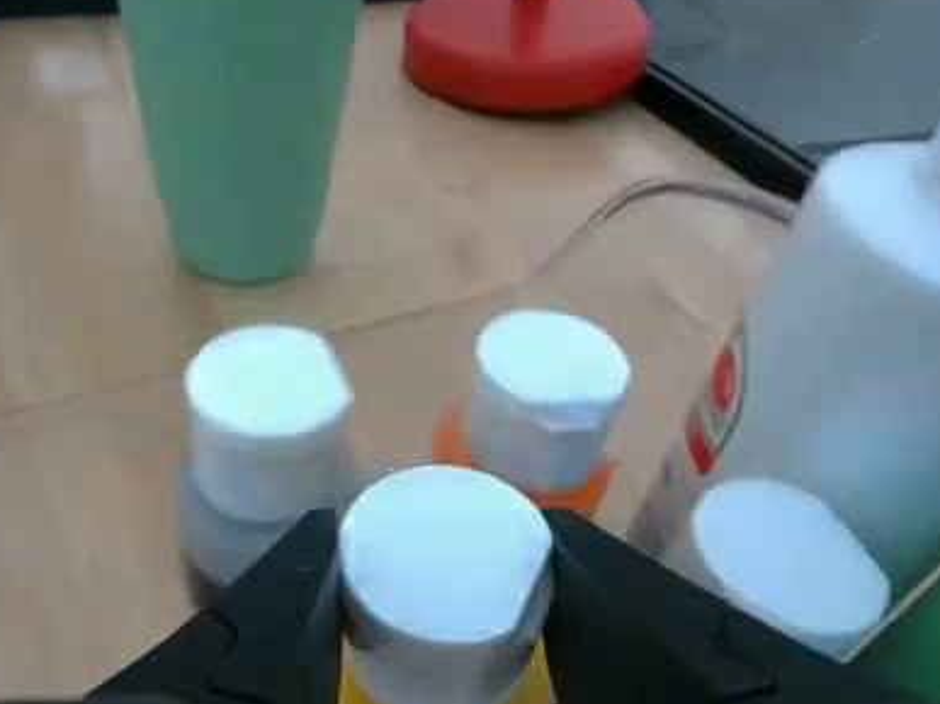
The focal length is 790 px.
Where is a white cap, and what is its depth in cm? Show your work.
Position in the image: (443, 535)
Endpoints: (346, 595), (550, 595)
Apparent span = 550 − 346 = 204 px
Physical span ≈ 2.3 cm
Distance from the camera = focal length × physical span ÷ apparent span = 790 × 2.3 ÷ 204 = 8.9 cm
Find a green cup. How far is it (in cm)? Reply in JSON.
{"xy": [239, 30], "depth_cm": 23.3}
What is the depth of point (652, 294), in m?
0.334
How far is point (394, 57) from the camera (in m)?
0.500
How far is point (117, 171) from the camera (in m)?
0.374
